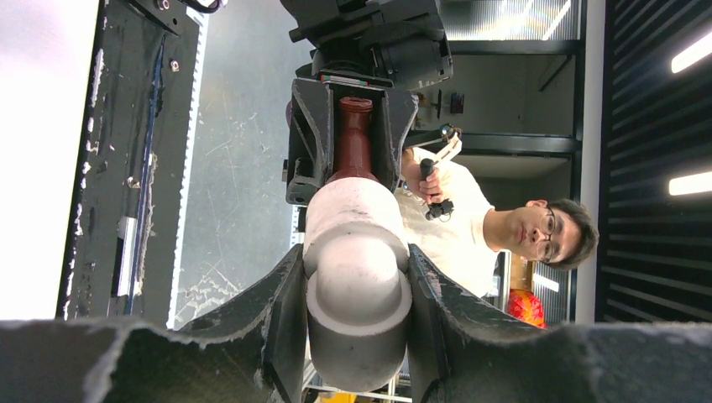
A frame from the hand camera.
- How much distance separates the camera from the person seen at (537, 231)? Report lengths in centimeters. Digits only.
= 101.6
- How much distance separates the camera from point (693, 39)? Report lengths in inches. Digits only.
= 103.0
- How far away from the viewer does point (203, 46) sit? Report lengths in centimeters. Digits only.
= 40.9
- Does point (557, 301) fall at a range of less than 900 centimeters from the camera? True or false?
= True
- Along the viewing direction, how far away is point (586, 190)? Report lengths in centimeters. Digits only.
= 357.3
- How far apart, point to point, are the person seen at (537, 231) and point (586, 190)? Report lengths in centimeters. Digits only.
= 309.5
